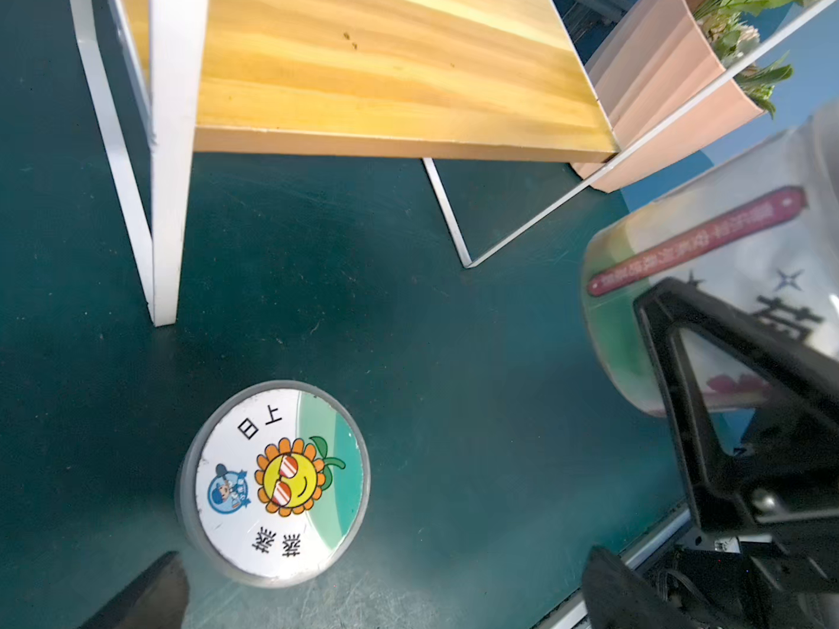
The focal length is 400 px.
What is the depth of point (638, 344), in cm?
14.5
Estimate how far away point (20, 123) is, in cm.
23.6
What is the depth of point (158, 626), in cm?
8.2
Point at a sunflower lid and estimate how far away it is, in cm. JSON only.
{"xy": [272, 495], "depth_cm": 16.7}
